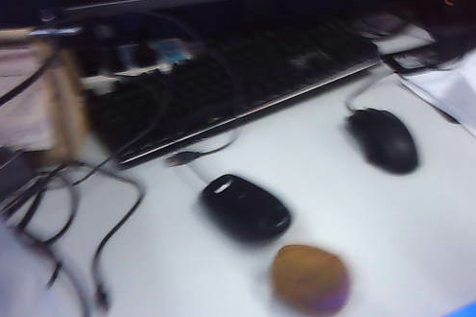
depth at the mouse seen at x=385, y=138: 20.1 inches
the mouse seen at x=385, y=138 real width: 2.3 inches
